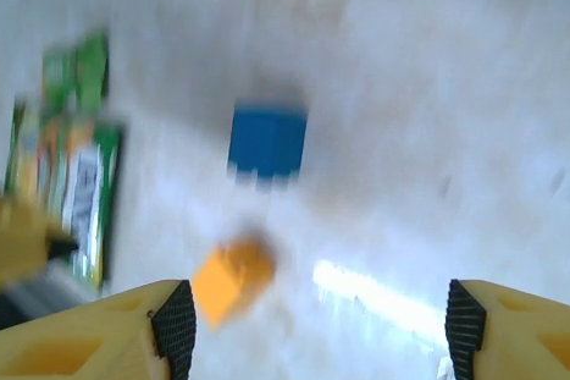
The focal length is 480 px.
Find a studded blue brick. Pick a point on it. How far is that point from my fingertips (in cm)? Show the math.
Where the fingertips would meet: pixel (322, 304), depth ≈ 9.3 cm
Studded blue brick: pixel (267, 135), depth ≈ 27.0 cm
Ahead = object depth − fingertip depth = 27.0 − 9.3 = 17.7 cm
Right of the fingertips ≈ -2.9 cm
Down from the fingertips ≈ -2.8 cm
Distance = √(ahead² + right² + down²) = √(17.7² + (-2.9)² + (-2.8)²) = 18.2 cm
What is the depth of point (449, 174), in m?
0.245
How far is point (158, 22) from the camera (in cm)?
37.0
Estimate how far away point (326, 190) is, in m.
0.285
